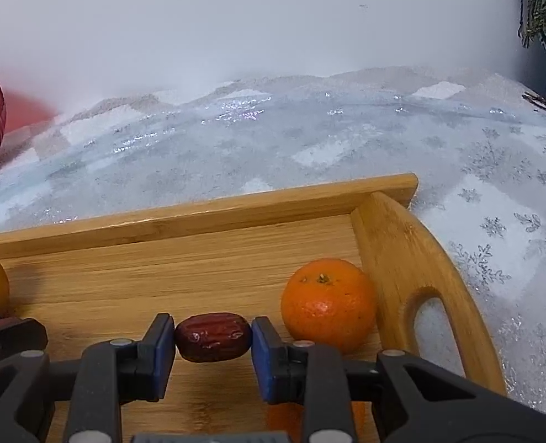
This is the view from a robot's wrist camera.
| the surface at (430,172) depth | 11.4 in |
| sensor-to-surface at (168,268) distance | 9.2 in |
| depth margin the surface at (64,149) over the surface at (403,409) | 13.5 in |
